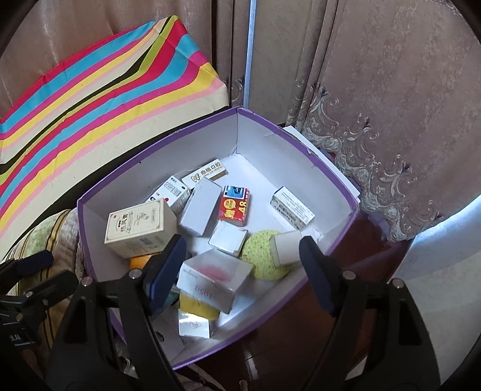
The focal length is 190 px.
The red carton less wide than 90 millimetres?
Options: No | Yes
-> Yes
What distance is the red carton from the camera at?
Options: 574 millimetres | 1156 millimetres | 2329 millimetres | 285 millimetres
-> 285 millimetres
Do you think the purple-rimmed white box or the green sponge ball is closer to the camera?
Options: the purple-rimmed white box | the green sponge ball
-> the green sponge ball
